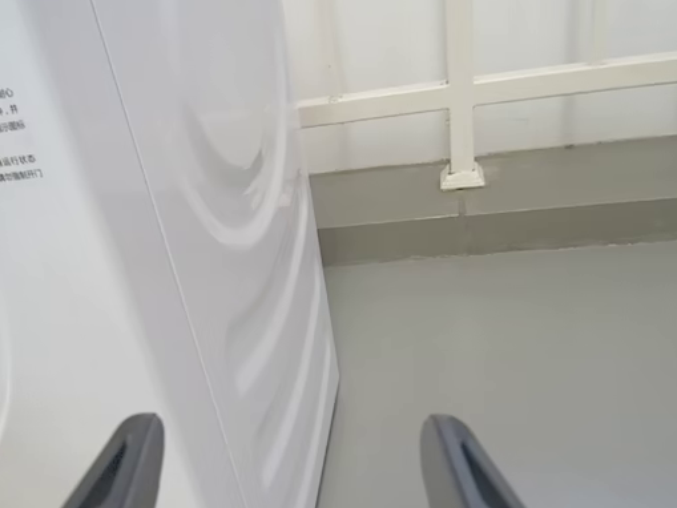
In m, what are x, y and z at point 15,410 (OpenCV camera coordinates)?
(-0.182, 0.086, 0.343)

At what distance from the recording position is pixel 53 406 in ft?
1.108

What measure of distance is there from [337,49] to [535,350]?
2.172 ft

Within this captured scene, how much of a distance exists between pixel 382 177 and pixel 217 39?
882 mm

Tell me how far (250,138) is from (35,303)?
0.262 meters

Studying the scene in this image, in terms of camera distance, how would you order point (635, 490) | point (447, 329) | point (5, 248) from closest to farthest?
point (5, 248) → point (635, 490) → point (447, 329)

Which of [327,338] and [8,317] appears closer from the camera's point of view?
[8,317]

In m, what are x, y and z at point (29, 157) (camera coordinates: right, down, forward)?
(-0.130, -0.041, 0.274)

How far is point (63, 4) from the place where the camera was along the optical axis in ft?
0.900

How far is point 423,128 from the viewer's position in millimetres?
1306

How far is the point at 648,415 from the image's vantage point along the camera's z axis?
0.755 metres

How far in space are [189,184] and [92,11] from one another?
0.376 feet

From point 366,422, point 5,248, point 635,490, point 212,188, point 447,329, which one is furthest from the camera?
point 447,329

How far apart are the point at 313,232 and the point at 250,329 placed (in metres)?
0.285

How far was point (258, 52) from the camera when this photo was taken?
579 mm

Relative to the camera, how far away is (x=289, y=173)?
0.664 meters

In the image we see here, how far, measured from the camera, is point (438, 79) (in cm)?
125.4

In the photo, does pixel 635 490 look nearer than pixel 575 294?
Yes

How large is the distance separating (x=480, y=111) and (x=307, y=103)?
32.5cm

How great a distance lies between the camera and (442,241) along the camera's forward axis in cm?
116.3

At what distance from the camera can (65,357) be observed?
1.052ft

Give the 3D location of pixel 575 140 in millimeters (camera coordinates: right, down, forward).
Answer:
(438, -205, 1336)

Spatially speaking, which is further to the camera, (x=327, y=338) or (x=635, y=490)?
(x=327, y=338)
